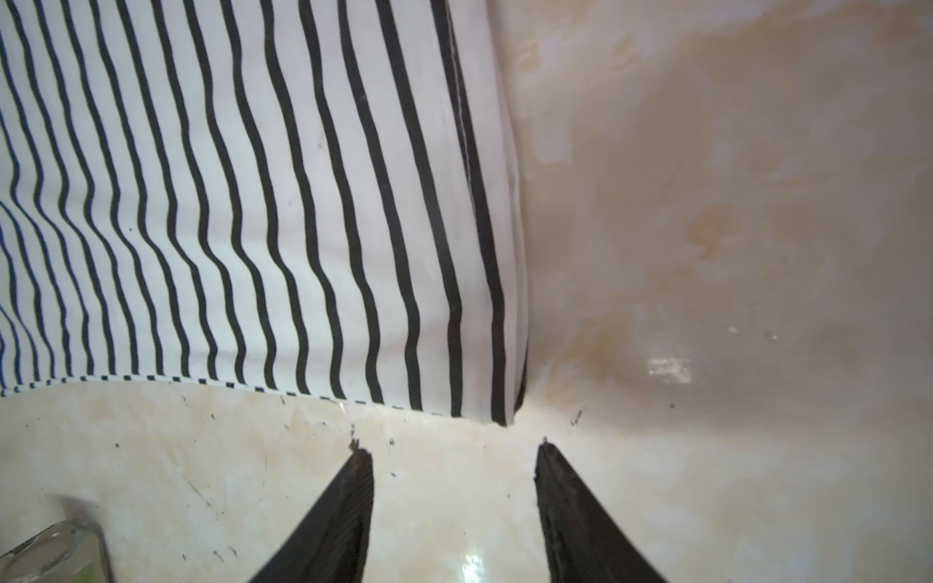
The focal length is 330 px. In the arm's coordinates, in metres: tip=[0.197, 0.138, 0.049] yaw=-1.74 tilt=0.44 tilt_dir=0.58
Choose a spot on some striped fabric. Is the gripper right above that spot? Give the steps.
Striped fabric: pixel (260, 227)
Spot straight below the gripper: (480, 396)
Offset right in the image ≈ -0.100 m
Offset up in the image ≈ 0.064 m
Image right, in the arm's axes = (cos(yaw), sin(yaw)) = (cos(-1.74), sin(-1.74)) = (-0.168, -0.986)
Image up, in the arm's axes = (-sin(yaw), cos(yaw)) = (0.986, -0.168)
Move = offset right * image right + offset up * image up = -0.100 * (-0.168, -0.986) + 0.064 * (0.986, -0.168) = (0.080, 0.088) m
Target = tip + move = (0.197, 0.138) + (0.080, 0.088) = (0.277, 0.226) m
Length of the move = sqrt(0.080^2 + 0.088^2) = 0.119 m
Lined up (within 0.02 m)? 0.119 >= 0.02, so no
